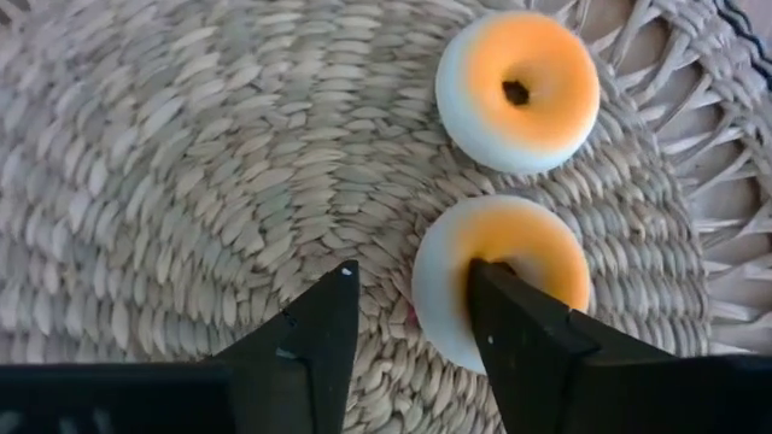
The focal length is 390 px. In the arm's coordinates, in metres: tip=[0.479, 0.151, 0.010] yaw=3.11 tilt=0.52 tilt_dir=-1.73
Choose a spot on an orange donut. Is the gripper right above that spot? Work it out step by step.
Orange donut: pixel (544, 261)
Spot straight below the gripper: (421, 281)
Error right in the picture ≈ 0.032 m
Error up in the picture ≈ 0.005 m
Picture right, in the arm's axes = (cos(yaw), sin(yaw)) = (cos(3.11), sin(3.11)) = (-1.000, 0.032)
Picture up, in the arm's axes = (-sin(yaw), cos(yaw)) = (-0.032, -1.000)
Move = error right × picture right + error up × picture up = 0.032 × (-1.000, 0.032) + 0.005 × (-0.032, -1.000) = (-0.032, -0.004) m
Goal = tip + move = (0.479, 0.151) + (-0.032, -0.004) = (0.447, 0.147) m
Distance to move = √((-0.032)² + (-0.004)²) = 0.032 m
Lined up (within 0.02 m)? 0.032 ≥ 0.02, so no
